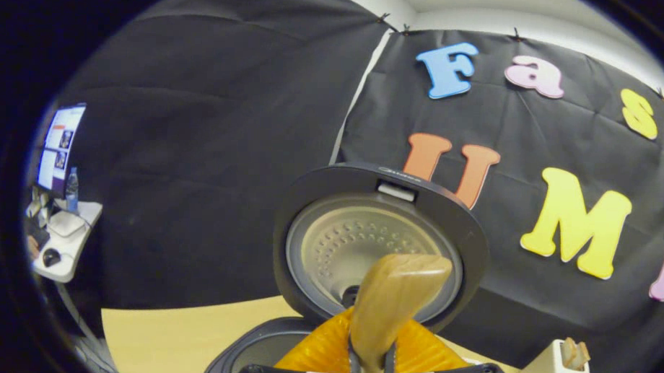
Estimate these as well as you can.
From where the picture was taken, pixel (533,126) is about 21 in away.
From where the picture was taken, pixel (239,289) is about 36 in away.
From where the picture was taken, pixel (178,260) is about 30 in away.
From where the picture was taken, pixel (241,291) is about 36 in away.
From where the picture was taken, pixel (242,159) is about 34 in away.
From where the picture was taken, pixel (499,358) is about 14 in away.
